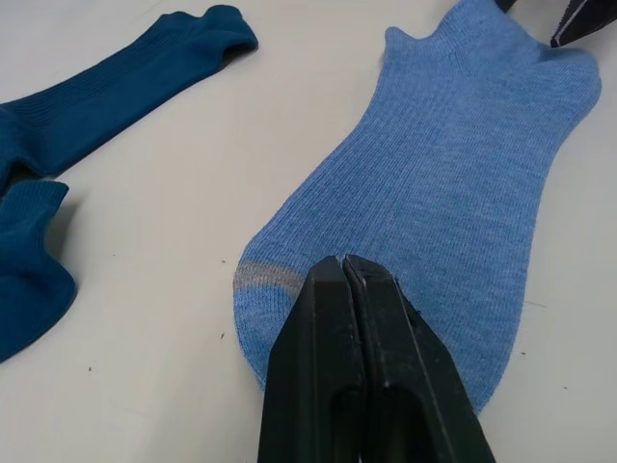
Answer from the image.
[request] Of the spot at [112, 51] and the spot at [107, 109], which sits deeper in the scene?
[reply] the spot at [112, 51]
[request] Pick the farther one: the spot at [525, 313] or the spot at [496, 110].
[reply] the spot at [496, 110]
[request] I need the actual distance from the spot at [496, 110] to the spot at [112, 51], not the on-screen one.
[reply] 27.6 cm
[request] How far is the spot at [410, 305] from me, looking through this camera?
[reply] 7.2 cm
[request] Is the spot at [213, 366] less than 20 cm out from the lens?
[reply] yes
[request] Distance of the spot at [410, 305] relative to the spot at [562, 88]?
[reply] 13.6 cm
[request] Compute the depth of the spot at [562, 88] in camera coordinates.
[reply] 15.2 cm
